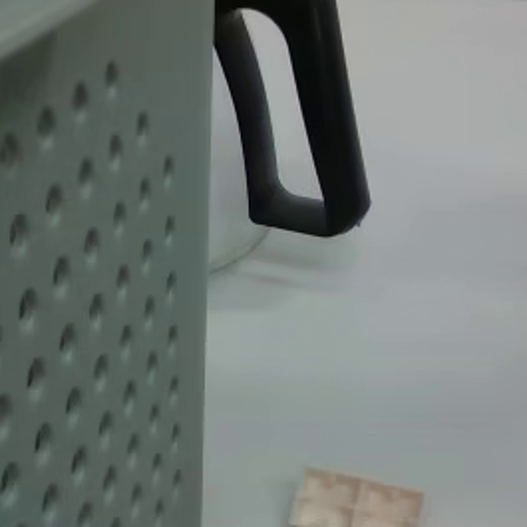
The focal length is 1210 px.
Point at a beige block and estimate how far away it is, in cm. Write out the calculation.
Pixel: (354, 508)
Endpoints: (293, 497), (419, 525)
Size in pixels = sqrt((419 - 293)^2 + (525 - 497)^2) = 129 px
Actual size ≈ 3.2 cm
Depth = focal length * actual size / size in pixels = 1210 * 3.2 / 129 = 30.0 cm
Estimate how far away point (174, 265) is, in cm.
20.5
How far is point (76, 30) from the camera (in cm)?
15.3
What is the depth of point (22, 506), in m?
0.164
